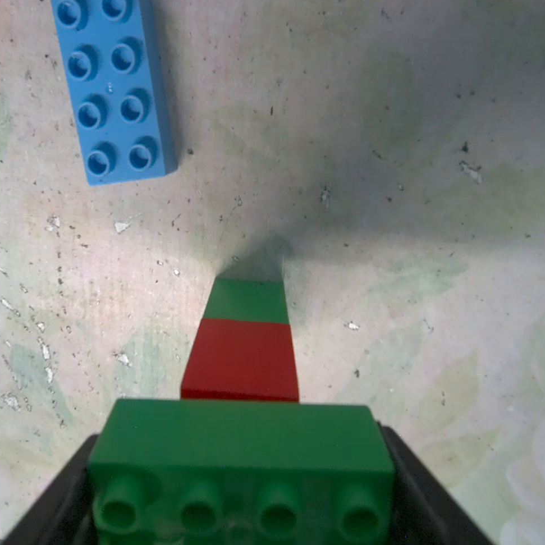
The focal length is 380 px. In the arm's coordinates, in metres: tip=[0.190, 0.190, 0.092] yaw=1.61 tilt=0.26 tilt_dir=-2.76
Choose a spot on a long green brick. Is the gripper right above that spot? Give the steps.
Long green brick: at (240, 452)
Going straight down, the gripper lands at: (232, 444)
Gap right in the image ≈ 0.003 m
Gap up in the image ≈ 0.012 m (measured in the arm's xy plane; from this camera angle, the point appears below the landing spot)
Image right, in the arm's axes = (cos(yaw), sin(yaw)) = (cos(1.61), sin(1.61)) = (-0.039, 0.999)
Image up, in the arm's axes = (-sin(yaw), cos(yaw)) = (-0.999, -0.039)
Move = gap right × image right + gap up × image up = 0.003 × (-0.039, 0.999) + 0.012 × (-0.999, -0.039) = (-0.012, 0.003) m
Goal = tip + move = (0.190, 0.190) + (-0.012, 0.003) = (0.178, 0.193) m
Length of the move = √((-0.012)² + 0.003²) = 0.012 m
Lined up (within 0.02 m)? 0.012 < 0.02, so yes
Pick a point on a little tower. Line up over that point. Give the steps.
Little tower: at (244, 347)
Going straight down, the gripper lands at: (232, 444)
Gap right in the image ≈ 0.001 m
Gap up in the image ≈ 0.007 m
Image right, in the arm's axes = (cos(yaw), sin(yaw)) = (cos(1.61), sin(1.61)) = (-0.039, 0.999)
Image up, in the arm's axes = (-sin(yaw), cos(yaw)) = (-0.999, -0.039)
Move = gap right × image right + gap up × image up = 0.001 × (-0.039, 0.999) + 0.007 × (-0.999, -0.039) = (-0.007, 0.001) m
Goal = tip + move = (0.190, 0.190) + (-0.007, 0.001) = (0.183, 0.191) m
Length of the move = √((-0.007)² + 0.001²) = 0.007 m
Already lined up (within 0.02 m)? 0.007 < 0.02, so yes
